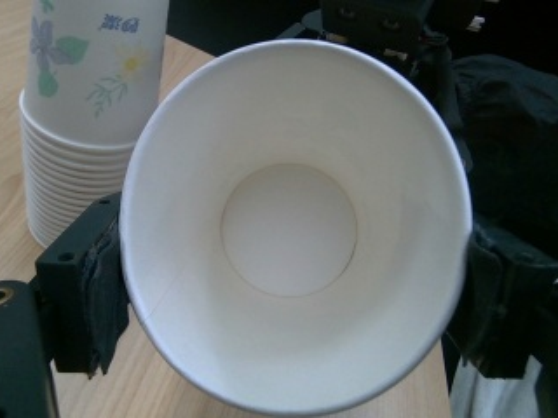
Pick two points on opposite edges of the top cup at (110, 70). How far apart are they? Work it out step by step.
Actual size ≈ 5.8 cm
Opposite edges: (28, 63), (158, 75)
Size in pixels = √((158 − 28)² + (75 − 63)²) = 131 px
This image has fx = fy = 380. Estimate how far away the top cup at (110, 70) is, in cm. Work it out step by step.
Distance from the camera = focal length × actual size ÷ size in pixels = 380 × 5.8 ÷ 131 = 16.8 cm
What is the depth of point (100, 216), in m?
0.086
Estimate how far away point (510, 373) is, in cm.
7.4
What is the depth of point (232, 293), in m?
0.116
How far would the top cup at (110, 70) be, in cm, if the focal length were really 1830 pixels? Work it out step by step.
Distance from the camera = focal length × actual size ÷ size in pixels = 1830 × 5.8 ÷ 131 = 81.0 cm
